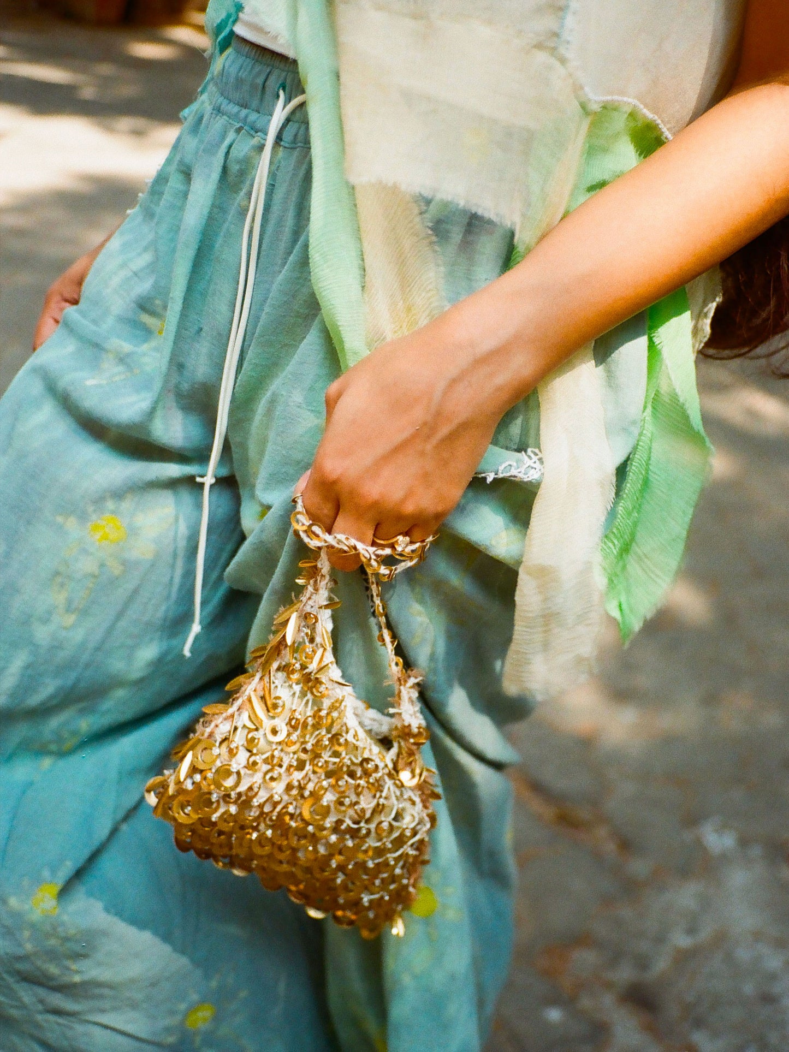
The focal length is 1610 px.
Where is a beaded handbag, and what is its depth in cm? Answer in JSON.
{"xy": [313, 760], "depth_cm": 73.5}
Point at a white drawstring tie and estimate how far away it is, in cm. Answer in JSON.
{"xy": [238, 341], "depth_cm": 75.6}
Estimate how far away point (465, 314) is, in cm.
67.9
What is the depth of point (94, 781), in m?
0.828
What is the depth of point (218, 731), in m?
0.746
